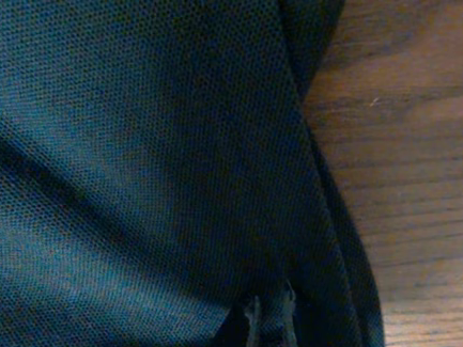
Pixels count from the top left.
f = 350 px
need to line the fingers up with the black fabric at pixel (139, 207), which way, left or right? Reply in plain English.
Measured against the claw, the black fabric at pixel (139, 207) lies left.

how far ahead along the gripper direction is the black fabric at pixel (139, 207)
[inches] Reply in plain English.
Ignoring sideways offset, the black fabric at pixel (139, 207) is ahead of the fingertips along the gripper's axis by 0.3 in.

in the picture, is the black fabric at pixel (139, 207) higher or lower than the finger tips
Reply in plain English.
The black fabric at pixel (139, 207) is higher in the picture.

